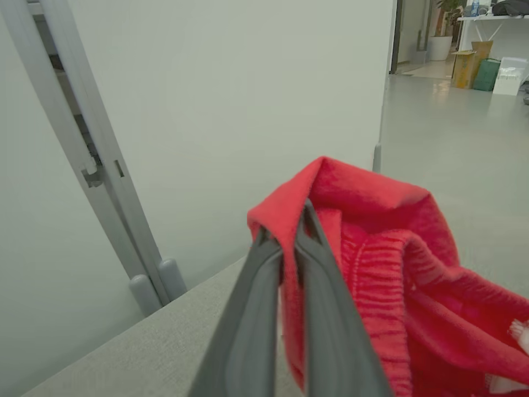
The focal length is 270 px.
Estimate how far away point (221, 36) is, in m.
0.547
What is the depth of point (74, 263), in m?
0.496
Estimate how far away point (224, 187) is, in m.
0.677
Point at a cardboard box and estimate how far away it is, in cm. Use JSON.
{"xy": [469, 58], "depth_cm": 274.4}
